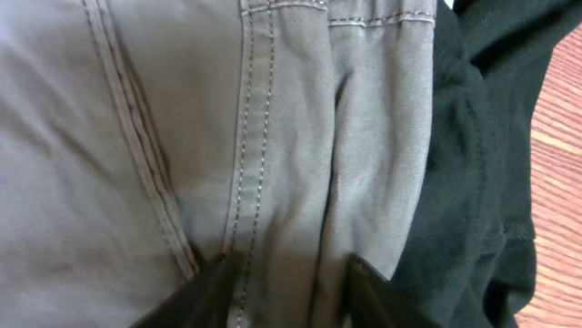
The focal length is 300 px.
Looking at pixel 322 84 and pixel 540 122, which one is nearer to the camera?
pixel 322 84

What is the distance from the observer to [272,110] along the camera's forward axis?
0.304ft

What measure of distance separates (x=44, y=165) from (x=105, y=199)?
0.021 m

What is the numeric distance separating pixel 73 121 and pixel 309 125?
73 mm

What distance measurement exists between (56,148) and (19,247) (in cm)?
3.2

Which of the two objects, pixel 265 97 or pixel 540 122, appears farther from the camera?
pixel 540 122

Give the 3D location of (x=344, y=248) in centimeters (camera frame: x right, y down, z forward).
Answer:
(1.6, 2.6, 9.1)

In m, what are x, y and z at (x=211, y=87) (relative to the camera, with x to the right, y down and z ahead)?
(-0.025, -0.024, 0.092)

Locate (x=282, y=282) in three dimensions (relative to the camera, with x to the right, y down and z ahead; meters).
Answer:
(-0.003, 0.037, 0.092)

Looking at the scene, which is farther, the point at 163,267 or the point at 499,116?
the point at 499,116

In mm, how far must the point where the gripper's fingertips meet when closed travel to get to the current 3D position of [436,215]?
56

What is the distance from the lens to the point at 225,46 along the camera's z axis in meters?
0.093

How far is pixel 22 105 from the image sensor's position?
89mm

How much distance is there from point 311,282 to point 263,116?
0.054 metres

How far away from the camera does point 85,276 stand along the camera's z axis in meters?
0.092

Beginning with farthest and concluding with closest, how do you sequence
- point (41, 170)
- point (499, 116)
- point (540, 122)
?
1. point (540, 122)
2. point (499, 116)
3. point (41, 170)

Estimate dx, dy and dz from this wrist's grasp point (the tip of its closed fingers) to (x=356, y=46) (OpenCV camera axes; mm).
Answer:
(22, -72, 1)

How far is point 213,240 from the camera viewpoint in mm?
93

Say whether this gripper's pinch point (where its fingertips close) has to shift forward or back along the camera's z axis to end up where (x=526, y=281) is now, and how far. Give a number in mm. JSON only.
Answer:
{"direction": "forward", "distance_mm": 32}

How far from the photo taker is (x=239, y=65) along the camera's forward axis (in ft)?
0.305

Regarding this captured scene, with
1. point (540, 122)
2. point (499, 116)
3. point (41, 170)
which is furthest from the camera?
point (540, 122)

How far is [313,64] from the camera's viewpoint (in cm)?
9.2

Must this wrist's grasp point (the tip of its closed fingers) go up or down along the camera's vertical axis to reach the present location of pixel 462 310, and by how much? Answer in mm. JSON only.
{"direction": "down", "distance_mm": 21}

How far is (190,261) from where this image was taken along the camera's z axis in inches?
3.73

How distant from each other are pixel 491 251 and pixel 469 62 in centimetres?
7.7

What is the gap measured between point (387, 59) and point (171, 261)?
9.5 centimetres

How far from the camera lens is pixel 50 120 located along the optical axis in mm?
90
